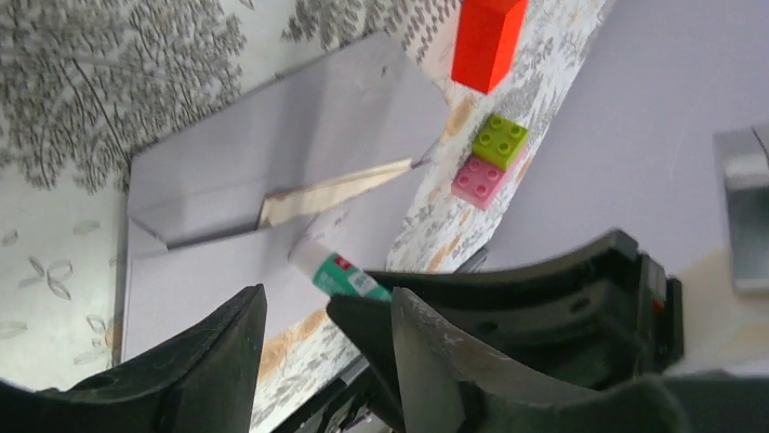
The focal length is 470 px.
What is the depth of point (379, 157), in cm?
25.1
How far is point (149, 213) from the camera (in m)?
0.146
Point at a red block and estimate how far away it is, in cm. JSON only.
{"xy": [495, 2], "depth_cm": 22.8}
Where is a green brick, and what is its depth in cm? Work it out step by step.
Position in the image: (499, 143)
Edges: (489, 161), (512, 121)
Span in the image = sqrt((512 - 489)**2 + (161 - 121)**2) = 46 px
Actual span ~ 3.6 cm
Distance = focal length * actual span / span in the image = 470 * 3.6 / 46 = 36.8 cm
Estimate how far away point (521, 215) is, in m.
0.687
